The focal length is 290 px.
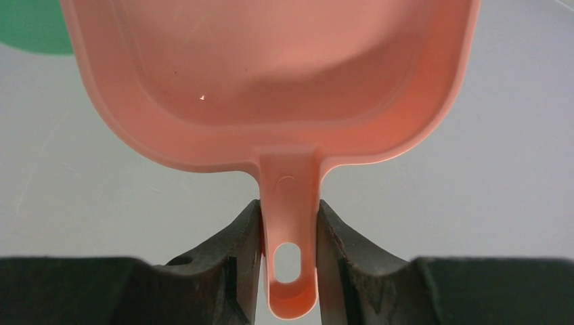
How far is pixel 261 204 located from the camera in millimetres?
121

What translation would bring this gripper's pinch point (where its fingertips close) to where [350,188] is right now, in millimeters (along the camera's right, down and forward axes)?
(62, 4, 142)

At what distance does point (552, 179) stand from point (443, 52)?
265 millimetres

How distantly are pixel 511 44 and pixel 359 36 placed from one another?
9.97 inches

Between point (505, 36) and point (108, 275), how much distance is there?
0.367 m

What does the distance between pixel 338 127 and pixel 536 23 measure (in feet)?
0.959

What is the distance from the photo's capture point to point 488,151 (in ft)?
0.937

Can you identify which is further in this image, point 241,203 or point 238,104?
point 241,203

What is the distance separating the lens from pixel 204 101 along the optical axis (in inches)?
4.95

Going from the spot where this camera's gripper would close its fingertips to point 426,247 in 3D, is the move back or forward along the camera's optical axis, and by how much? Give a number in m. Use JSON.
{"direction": "forward", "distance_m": 0.137}

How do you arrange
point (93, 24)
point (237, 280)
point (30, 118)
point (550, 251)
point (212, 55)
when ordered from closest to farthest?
point (237, 280)
point (93, 24)
point (212, 55)
point (550, 251)
point (30, 118)

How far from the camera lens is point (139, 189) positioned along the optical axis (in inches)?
11.80

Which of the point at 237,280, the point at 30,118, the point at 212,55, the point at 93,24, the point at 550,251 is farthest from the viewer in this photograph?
the point at 30,118

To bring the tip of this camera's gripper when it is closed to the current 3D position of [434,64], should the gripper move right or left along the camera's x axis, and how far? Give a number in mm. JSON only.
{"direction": "right", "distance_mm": 60}

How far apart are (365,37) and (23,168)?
0.365m

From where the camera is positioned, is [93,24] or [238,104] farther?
[238,104]

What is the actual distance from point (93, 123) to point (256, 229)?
0.293 meters

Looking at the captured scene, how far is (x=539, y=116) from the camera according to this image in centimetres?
28.3

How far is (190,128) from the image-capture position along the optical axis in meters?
0.125

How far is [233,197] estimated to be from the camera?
296 mm

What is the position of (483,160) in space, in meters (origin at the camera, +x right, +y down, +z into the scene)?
(0.191, -0.005, 0.286)

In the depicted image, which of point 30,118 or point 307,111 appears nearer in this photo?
point 307,111

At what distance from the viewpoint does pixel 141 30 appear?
4.44 inches

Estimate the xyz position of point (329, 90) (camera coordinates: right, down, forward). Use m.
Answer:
(0.017, -0.033, 0.129)

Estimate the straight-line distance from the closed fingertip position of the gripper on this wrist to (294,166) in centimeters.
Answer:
3.9

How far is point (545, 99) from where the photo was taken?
0.926 feet

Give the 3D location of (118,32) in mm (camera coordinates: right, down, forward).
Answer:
(-63, -49, 107)
